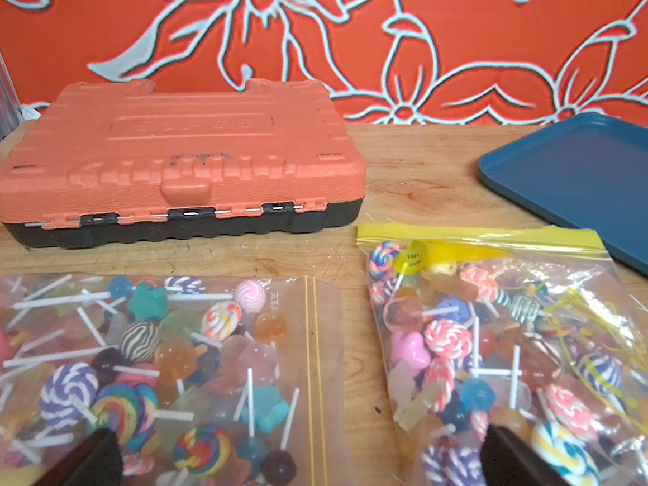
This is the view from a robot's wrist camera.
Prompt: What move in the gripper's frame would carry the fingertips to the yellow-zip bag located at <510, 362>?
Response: Right by 10.7 centimeters, down by 5.1 centimeters and forward by 7.9 centimeters

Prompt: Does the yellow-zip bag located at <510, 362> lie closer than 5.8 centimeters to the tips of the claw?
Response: No

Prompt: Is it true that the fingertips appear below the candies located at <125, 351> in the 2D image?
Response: Yes

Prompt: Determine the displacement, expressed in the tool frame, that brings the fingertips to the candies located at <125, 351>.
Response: Left by 8.9 centimeters, down by 5.1 centimeters and forward by 8.6 centimeters

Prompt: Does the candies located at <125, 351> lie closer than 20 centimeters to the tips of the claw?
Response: Yes

